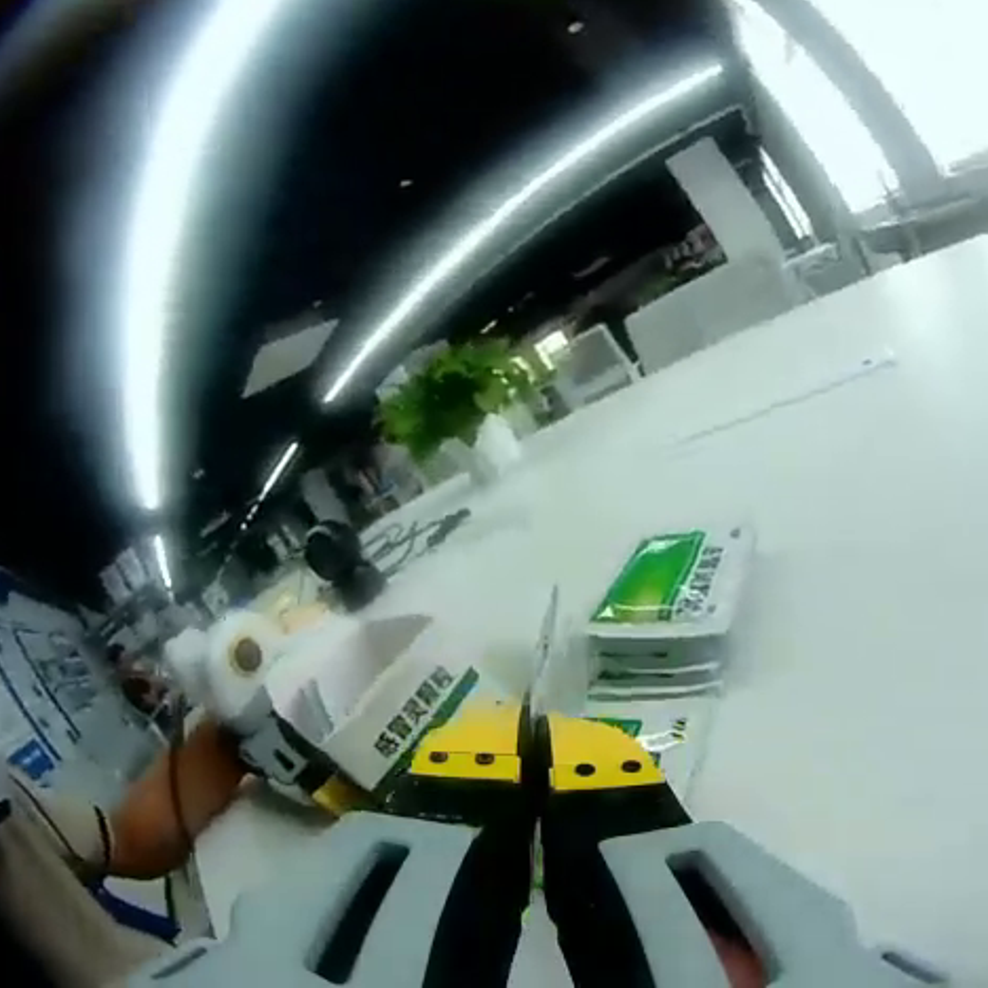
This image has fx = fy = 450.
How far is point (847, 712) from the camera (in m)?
0.109
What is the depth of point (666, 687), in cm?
17.0
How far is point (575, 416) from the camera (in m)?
1.166
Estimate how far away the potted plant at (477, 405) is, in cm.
95.0
